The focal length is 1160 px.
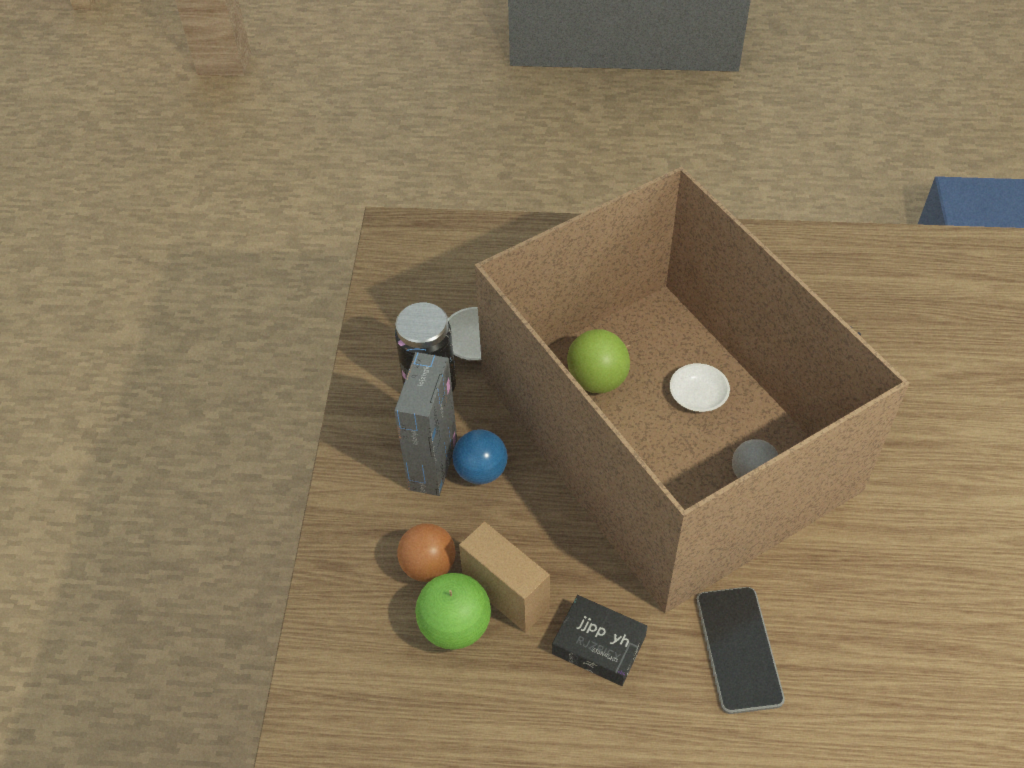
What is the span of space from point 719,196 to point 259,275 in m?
1.132

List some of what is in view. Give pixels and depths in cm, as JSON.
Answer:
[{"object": "bowl", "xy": [699, 387], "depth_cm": 150.2}, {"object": "phone", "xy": [739, 650], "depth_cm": 128.5}]

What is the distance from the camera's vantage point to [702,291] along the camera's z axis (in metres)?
1.529

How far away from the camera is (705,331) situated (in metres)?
1.563

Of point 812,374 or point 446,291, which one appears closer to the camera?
point 812,374

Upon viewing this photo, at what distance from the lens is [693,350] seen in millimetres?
1544

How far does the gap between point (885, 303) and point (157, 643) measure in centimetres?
145.1

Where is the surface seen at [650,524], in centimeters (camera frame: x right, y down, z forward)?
(14.7, 14.9, 123.5)

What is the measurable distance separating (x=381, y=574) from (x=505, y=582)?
0.179m

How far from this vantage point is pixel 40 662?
2.169m

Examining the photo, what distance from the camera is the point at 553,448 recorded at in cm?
140.3

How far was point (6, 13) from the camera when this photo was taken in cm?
337.0

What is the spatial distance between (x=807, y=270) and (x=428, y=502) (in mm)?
635

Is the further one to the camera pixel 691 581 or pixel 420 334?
pixel 420 334

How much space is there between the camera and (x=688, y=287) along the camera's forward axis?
1.557 meters

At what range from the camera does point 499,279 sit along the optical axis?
4.558ft

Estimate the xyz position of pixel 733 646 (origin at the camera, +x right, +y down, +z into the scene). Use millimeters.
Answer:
(246, 291, 1288)

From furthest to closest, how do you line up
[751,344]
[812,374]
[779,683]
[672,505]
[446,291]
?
[446,291], [751,344], [812,374], [779,683], [672,505]
